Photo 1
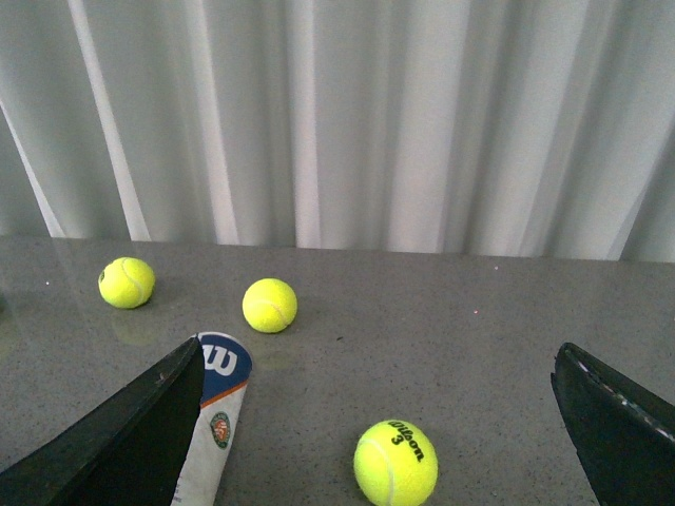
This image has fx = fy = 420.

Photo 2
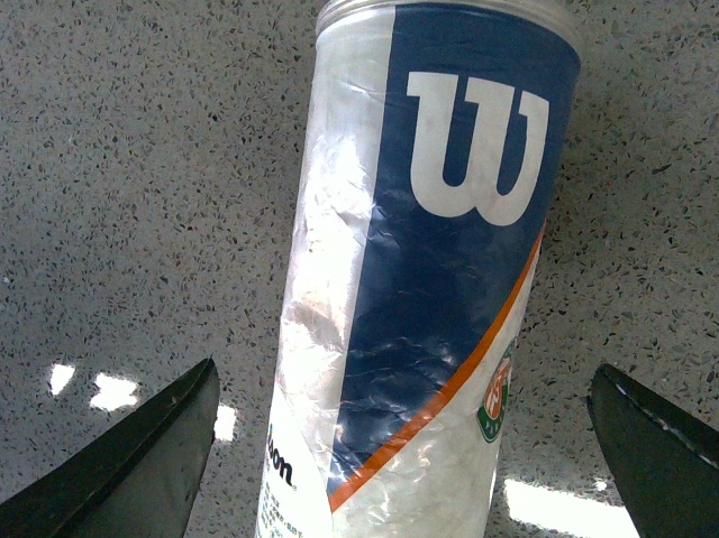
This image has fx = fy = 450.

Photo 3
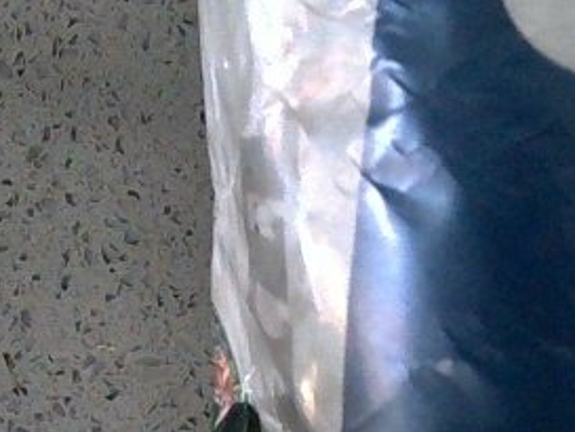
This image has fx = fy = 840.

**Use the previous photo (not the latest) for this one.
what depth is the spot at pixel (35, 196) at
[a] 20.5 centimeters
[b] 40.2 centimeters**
a

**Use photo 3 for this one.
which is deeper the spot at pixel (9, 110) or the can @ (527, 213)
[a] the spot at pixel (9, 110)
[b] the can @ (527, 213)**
a

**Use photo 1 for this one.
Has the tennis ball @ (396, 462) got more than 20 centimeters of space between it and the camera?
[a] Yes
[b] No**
a

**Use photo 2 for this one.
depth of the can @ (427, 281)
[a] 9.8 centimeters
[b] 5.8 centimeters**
a

